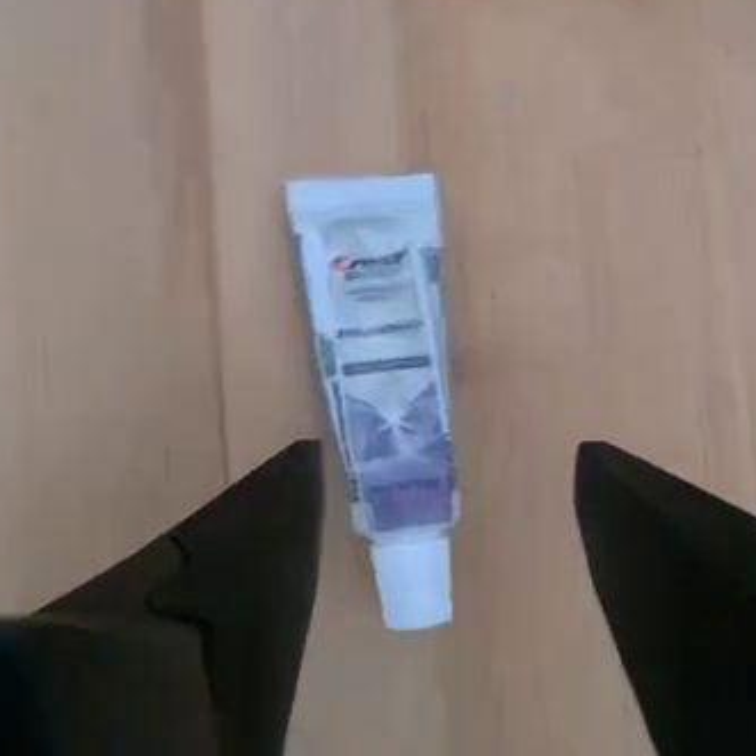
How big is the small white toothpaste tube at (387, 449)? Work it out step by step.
Real span ≈ 10.2 cm
Edge pixels: (360, 178), (405, 628)
Span in pixels = √((405 - 360)² + (628 - 178)²) = 452 px
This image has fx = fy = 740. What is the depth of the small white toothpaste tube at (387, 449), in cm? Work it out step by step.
Depth = focal length × real span / span in pixels = 740 × 10.2 / 452 = 16.7 cm
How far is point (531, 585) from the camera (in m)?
0.181
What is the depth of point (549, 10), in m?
0.197
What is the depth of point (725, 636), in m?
0.068
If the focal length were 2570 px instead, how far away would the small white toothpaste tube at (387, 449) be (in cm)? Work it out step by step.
Depth = focal length × real span / span in pixels = 2570 × 10.2 / 452 = 58.0 cm
